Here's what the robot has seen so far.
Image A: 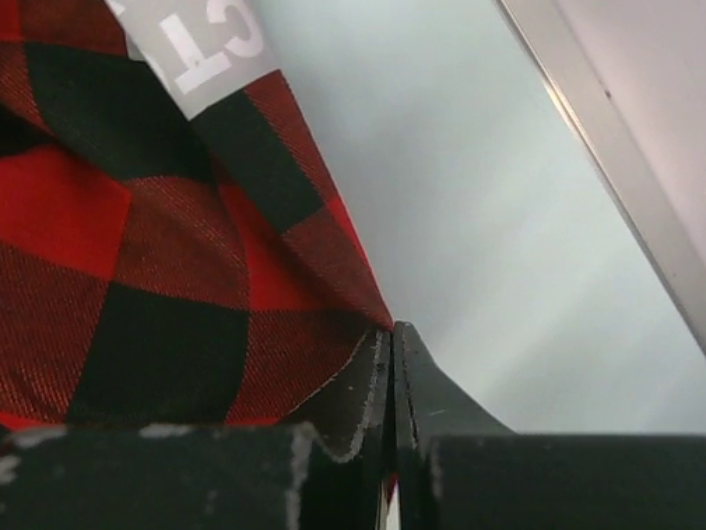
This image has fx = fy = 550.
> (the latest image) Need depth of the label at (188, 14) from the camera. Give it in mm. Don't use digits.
one hundred forty-four millimetres
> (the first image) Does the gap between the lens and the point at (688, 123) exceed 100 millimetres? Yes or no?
yes
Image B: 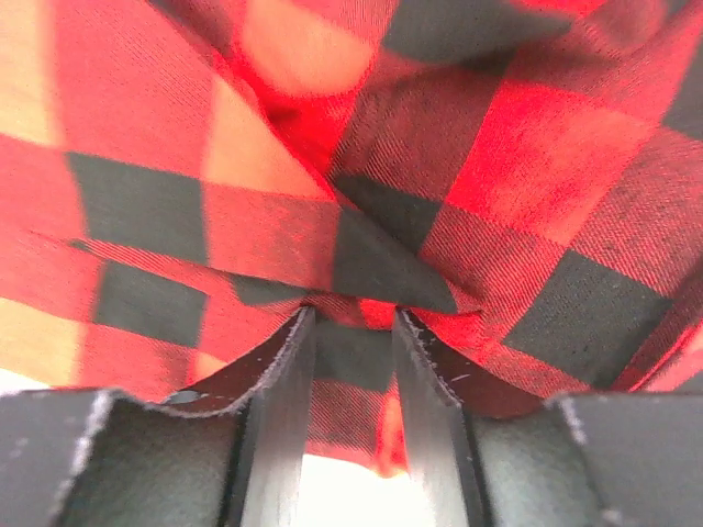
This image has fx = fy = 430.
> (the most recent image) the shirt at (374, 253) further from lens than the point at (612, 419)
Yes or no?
yes
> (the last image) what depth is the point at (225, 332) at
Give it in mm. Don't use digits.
one hundred forty-four millimetres
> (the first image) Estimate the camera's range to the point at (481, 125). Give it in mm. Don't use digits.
two hundred millimetres
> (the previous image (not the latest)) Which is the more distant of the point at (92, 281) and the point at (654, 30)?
the point at (654, 30)
